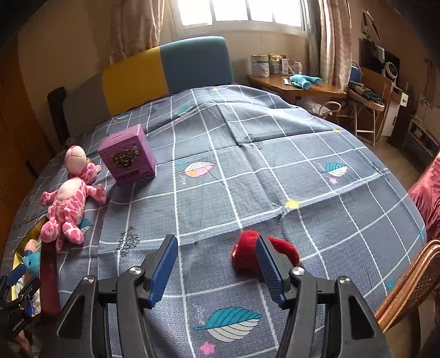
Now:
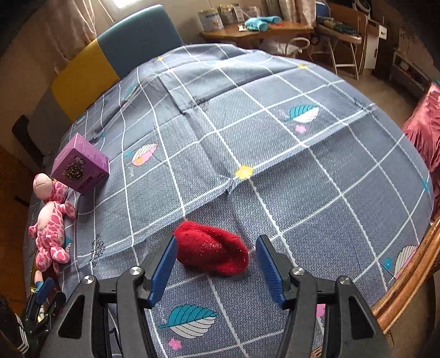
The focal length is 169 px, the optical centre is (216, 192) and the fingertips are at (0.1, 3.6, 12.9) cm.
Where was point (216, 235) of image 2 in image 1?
[277, 244]
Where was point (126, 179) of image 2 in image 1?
[177, 185]
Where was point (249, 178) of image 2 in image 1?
[297, 208]
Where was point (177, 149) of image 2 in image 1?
[234, 174]
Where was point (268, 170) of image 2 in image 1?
[311, 205]
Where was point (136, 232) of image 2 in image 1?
[184, 234]
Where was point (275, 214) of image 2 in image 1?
[314, 238]
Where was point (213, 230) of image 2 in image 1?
[275, 239]
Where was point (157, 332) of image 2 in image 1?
[189, 334]
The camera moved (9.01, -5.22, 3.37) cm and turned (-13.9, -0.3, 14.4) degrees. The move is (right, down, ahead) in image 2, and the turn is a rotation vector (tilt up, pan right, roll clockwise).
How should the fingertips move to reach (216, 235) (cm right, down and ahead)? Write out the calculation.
Same point in image 1: (277, 244)
Lens distortion: too large to triangulate
Depth: about 18.1 cm
Right of the camera = (x - centre x) * depth / focal length = (216 - 216) * 18.1 / 169 = 0.0 cm
Down from the camera = (y - centre y) * depth / focal length = (235 - 192) * 18.1 / 169 = 4.6 cm
Offset = (right, down, depth) - fingertips = (0.0, 4.6, 18.1) - (0.1, 3.6, 12.9) = (-0.1, 1.0, 5.2) cm
Between the fingers? no
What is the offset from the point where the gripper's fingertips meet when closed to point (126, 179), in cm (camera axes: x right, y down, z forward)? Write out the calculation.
Same point in image 1: (177, 185)
Lens distortion: too large to triangulate
Depth: about 31.3 cm
Right of the camera: about -18.4 cm
Down from the camera: about -2.7 cm
Offset = (right, down, depth) - fingertips = (-18.4, -2.7, 31.3) - (0.1, 3.6, 12.9) = (-18.5, -6.3, 18.4) cm
Between the fingers? no
